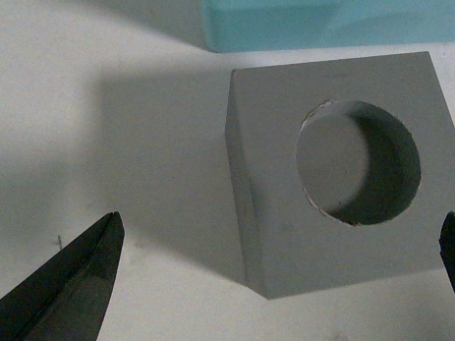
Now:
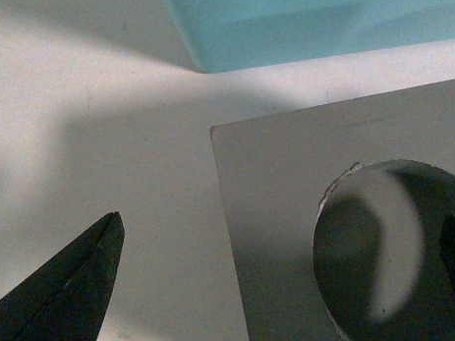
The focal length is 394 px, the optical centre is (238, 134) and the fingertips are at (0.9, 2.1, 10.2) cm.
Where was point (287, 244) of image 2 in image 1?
[279, 145]
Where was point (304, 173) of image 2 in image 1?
[292, 103]
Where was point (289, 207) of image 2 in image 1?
[282, 123]
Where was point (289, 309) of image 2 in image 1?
[279, 185]
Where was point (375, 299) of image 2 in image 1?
[334, 195]
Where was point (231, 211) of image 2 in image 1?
[243, 123]
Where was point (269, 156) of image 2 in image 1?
[270, 91]
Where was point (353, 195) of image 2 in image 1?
[323, 126]
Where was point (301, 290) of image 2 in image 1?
[287, 174]
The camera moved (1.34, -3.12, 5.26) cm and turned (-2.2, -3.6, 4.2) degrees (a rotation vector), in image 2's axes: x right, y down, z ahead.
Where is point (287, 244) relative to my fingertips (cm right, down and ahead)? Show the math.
In image 1: (279, 145)
Lens distortion: small
With the camera's turn undone = (279, 145) rotated by (2.2, 3.6, -4.2) degrees = (304, 126)
Shift in y = 126 − 244 = -118 px
Pixels from centre = 126 − 134 = -8 px
Depth = (focal length × move down − pixels from centre × move ahead) / shift = (394 × (-3.12) − (-8) × 5.26) / (-118) = (-1229.28 − (-42.08)) / (-118) = -1187.2 / (-118) = 10.1 cm
Right of the camera = (x − centre x) × depth / focal length = (287 − 238) × 10.1 / 394 = 1.3 cm
Down from the camera = (y − centre y) × depth / focal length = (244 − 134) × 10.1 / 394 = 2.8 cm
Offset = (right, down, depth) − fingertips = (1.3, 2.8, 10.1) − (0.9, 2.1, 10.2) = (0.4, 0.7, -0.1) cm
Between the fingers? yes
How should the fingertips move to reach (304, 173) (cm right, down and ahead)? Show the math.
In image 1: (292, 103)
Lens distortion: small
With the camera's turn undone = (292, 103) rotated by (2.2, 3.6, -4.2) degrees = (315, 82)
Shift in y = 82 − 173 = -91 px
Pixels from centre = 82 − 134 = -52 px
Depth = (focal length × move down − pixels from centre × move ahead) / shift = (394 × (-3.12) − (-52) × 5.26) / (-91) = (-1229.28 − (-273.52)) / (-91) = -955.76 / (-91) = 10.5 cm
Right of the camera = (x − centre x) × depth / focal length = (304 − 238) × 10.5 / 394 = 1.8 cm
Down from the camera = (y − centre y) × depth / focal length = (173 − 134) × 10.5 / 394 = 1.0 cm
Offset = (right, down, depth) − fingertips = (1.8, 1.0, 10.5) − (0.9, 2.1, 10.2) = (0.9, -1.1, 0.3) cm
Between the fingers? maybe
